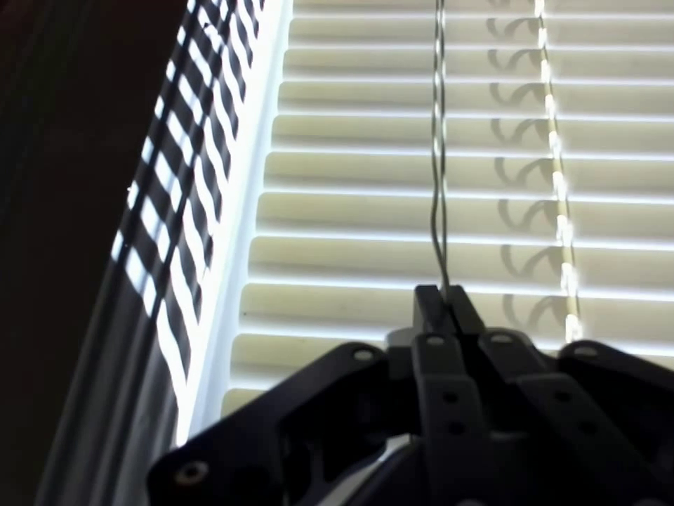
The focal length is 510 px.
Input: Need depth of the surface at x=250, y=375 from the camera.
Output: ~19.8 centimetres
Input: i need the depth for the surface at x=51, y=36
Output: ~23.1 centimetres
Input: Give me the range from the camera to the surface at x=22, y=107.
Output: ~21.2 centimetres
Input: the depth at the surface at x=242, y=22?
Output: ~26.0 centimetres
Input: Camera distance of the surface at x=102, y=39?
Output: ~23.1 centimetres
Input: Could you check if the surface at x=427, y=315 is closer to the camera than 10 centimetres? Yes or no?
Output: no
Input: If you measured straight from the surface at x=427, y=315 to the surface at x=250, y=375 with a ruler, what would you get?
Output: ~8.4 centimetres
